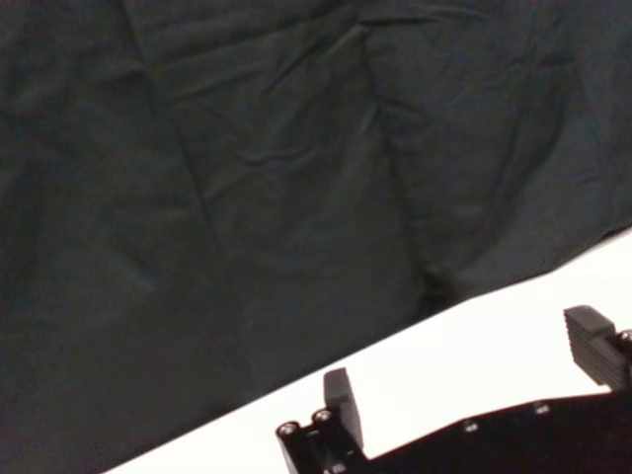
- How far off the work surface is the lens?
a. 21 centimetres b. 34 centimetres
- a
